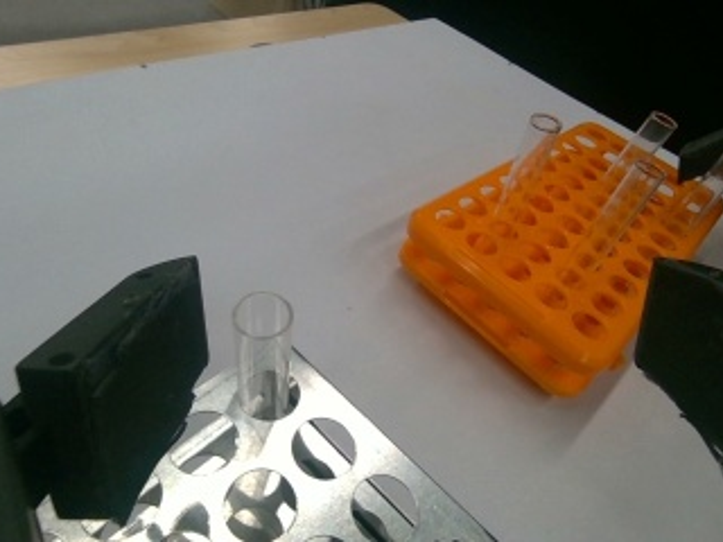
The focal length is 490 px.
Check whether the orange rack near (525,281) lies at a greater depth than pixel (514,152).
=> nope
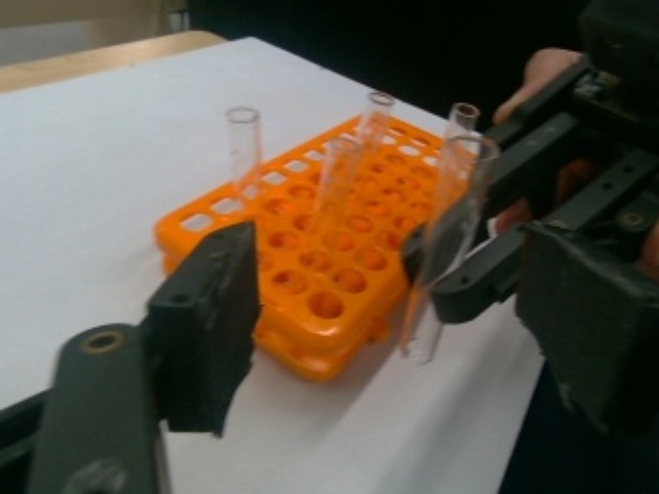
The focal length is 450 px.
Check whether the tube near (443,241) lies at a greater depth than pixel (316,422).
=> nope
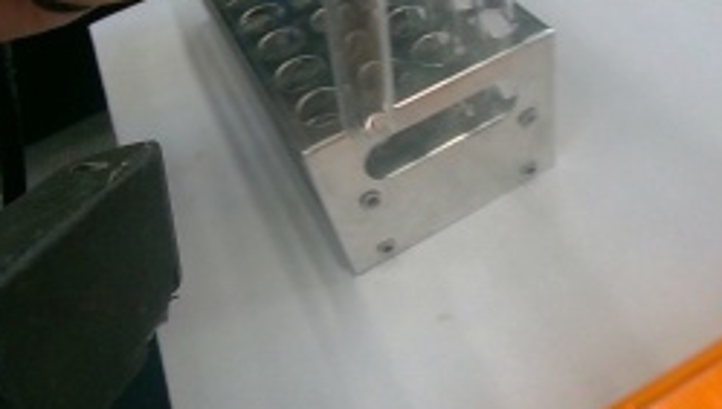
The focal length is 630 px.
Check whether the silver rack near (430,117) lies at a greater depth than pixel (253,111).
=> nope
